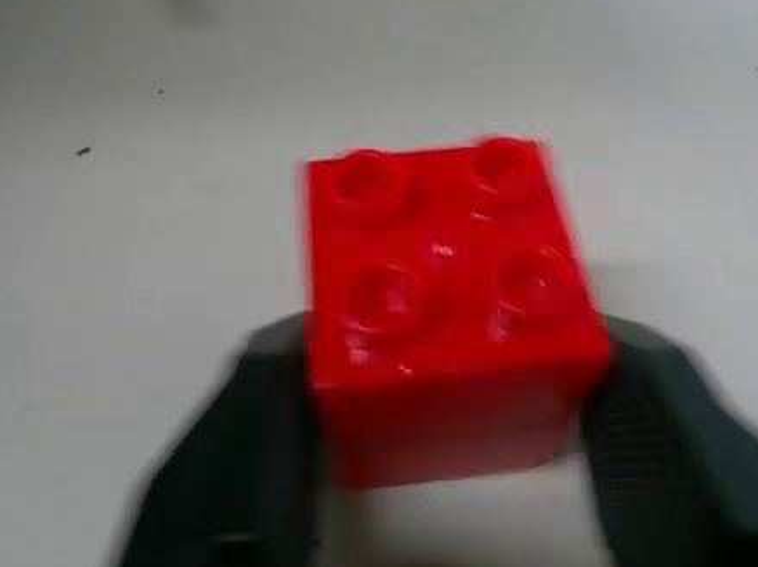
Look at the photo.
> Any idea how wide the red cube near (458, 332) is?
It's about 31 millimeters across.
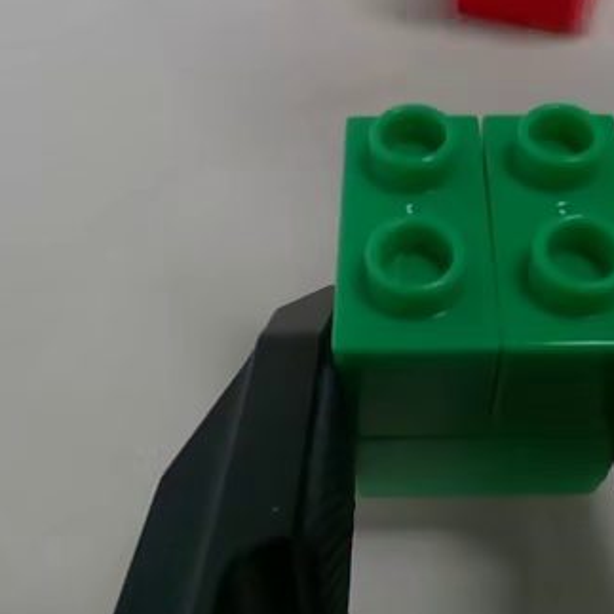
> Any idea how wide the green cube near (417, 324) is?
It's about 16 millimeters across.
